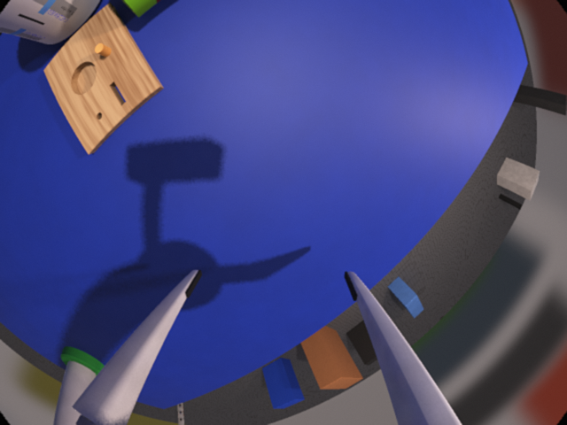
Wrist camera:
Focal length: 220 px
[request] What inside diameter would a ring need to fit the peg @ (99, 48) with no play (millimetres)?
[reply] 7
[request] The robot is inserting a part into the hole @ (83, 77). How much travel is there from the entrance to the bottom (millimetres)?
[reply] 9
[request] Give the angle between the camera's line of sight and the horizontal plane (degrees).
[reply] 60
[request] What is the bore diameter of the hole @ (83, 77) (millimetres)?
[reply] 25
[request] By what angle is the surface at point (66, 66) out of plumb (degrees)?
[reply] 90
